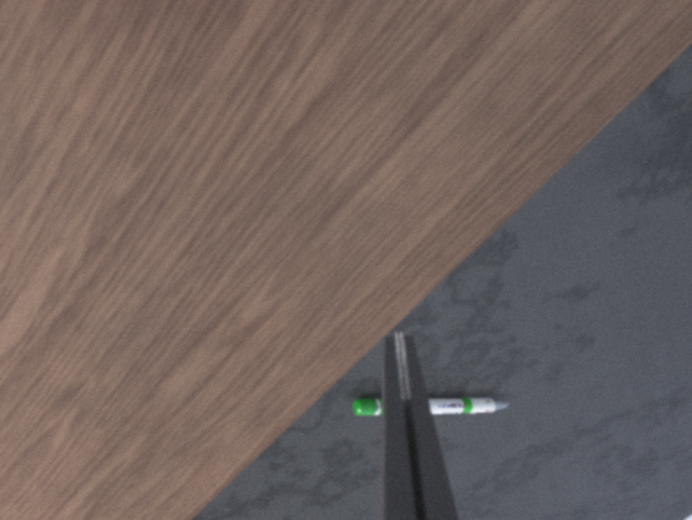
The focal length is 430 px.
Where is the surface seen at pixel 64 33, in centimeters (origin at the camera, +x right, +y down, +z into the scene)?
(-7.6, -6.1, 11.4)

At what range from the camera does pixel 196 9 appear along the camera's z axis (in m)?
0.118

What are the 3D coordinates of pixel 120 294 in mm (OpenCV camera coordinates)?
(-88, 13, 168)

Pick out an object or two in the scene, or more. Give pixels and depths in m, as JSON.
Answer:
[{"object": "pen", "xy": [437, 405], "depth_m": 0.274}]

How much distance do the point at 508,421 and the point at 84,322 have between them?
29.5cm

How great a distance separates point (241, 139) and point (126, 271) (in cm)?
6.8

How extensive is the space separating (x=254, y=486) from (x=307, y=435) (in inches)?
2.31

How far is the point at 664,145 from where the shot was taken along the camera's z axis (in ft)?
0.656

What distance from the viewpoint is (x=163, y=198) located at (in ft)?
0.490

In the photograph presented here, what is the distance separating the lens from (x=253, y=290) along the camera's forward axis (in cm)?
18.4

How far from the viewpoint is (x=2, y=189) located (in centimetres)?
13.4

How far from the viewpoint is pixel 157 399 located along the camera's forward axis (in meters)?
0.209

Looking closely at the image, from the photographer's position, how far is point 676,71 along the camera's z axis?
0.578ft

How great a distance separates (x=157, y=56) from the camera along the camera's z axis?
12.3cm

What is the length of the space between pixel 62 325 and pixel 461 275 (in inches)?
6.96
